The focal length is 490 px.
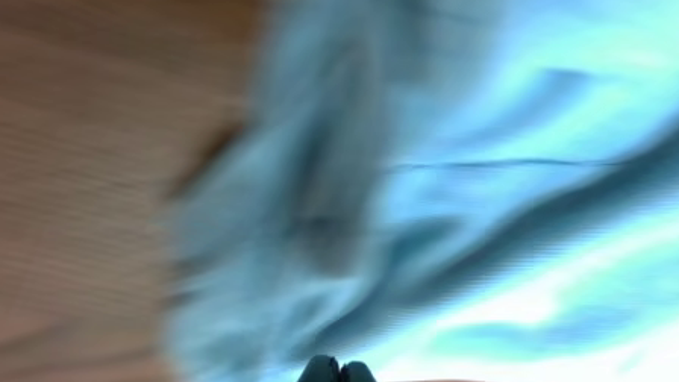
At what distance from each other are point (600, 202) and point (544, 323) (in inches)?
1.71

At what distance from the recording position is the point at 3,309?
0.14 m

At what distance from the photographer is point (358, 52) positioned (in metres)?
0.11

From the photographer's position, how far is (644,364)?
6.54 inches

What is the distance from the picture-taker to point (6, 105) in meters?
0.11

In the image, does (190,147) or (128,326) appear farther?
(128,326)

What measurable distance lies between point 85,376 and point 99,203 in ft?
0.22

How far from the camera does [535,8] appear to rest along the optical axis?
0.11m

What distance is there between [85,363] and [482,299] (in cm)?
12.4

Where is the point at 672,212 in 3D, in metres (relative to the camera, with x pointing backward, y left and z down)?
(-0.134, -0.092, 0.006)

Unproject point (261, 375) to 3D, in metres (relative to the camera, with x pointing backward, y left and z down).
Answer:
(-0.152, 0.024, 0.058)

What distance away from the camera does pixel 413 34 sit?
0.363 feet

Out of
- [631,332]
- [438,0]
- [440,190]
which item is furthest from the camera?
[631,332]

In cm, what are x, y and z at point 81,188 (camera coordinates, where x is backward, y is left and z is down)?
(-12.2, 6.4, 0.0)

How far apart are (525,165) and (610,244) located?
36 mm

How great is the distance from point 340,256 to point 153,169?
0.05 m

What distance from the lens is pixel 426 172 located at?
0.13 m

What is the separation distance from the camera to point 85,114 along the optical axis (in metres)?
0.11

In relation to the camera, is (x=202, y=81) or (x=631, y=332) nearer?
(x=202, y=81)

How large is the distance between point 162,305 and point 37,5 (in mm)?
83

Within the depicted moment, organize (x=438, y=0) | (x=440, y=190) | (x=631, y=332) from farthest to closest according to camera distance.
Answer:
1. (x=631, y=332)
2. (x=440, y=190)
3. (x=438, y=0)

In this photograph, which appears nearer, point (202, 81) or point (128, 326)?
point (202, 81)

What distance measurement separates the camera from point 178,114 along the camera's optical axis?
11.4 centimetres
